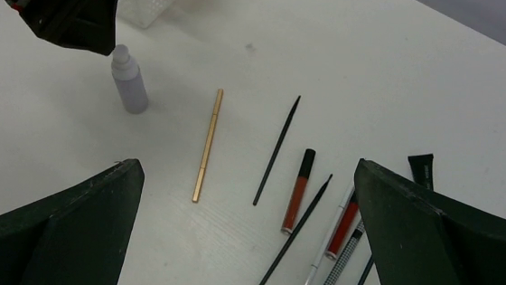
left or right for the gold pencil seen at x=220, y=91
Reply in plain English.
It's left for the gold pencil seen at x=220, y=91.

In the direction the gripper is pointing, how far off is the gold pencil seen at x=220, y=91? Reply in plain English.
25.0 centimetres from the fingertips.

